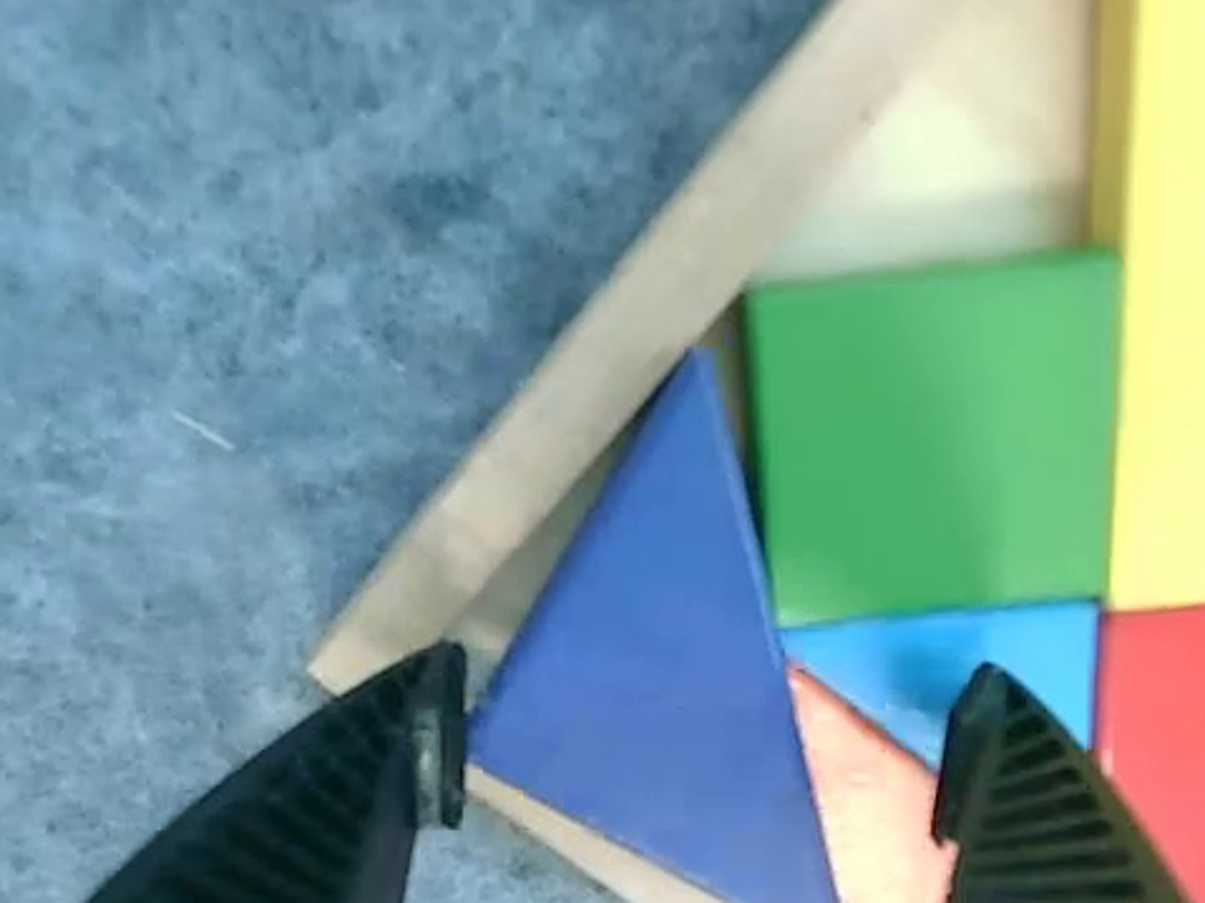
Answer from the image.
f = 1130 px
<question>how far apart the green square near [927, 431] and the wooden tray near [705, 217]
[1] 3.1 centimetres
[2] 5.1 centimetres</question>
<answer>1</answer>
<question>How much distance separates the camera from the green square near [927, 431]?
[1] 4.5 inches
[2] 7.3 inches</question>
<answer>1</answer>
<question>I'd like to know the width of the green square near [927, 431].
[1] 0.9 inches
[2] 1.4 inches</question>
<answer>2</answer>
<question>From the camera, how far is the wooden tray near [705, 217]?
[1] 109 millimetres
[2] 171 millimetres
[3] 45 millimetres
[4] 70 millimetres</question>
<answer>1</answer>
